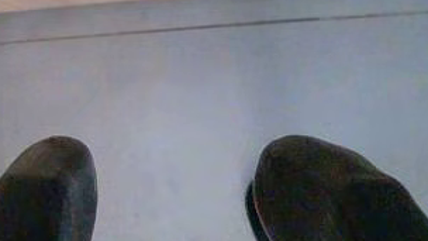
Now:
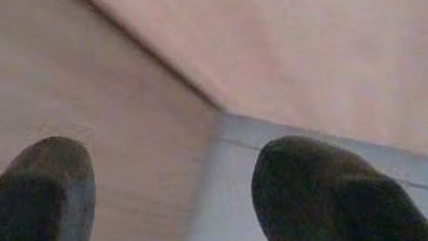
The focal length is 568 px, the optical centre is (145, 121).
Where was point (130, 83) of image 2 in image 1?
out of view
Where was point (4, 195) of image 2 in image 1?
on the gripper
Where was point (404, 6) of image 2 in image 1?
out of view
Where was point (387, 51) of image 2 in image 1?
out of view
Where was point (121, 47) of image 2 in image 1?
out of view
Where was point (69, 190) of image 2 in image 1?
on the gripper
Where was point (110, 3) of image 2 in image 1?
out of view
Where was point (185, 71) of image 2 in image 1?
out of view
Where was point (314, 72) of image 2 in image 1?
out of view
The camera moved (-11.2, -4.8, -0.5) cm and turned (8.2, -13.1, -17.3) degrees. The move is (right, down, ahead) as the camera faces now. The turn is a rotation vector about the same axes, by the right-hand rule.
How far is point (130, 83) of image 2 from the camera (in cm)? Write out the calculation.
Match in image 1: out of view, so can't triangulate
Depth by eye ≈ 50.6 cm
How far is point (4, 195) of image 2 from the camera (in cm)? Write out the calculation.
Match in image 1: it moves with the camera, so can't triangulate
Depth by eye ≈ 7.2 cm
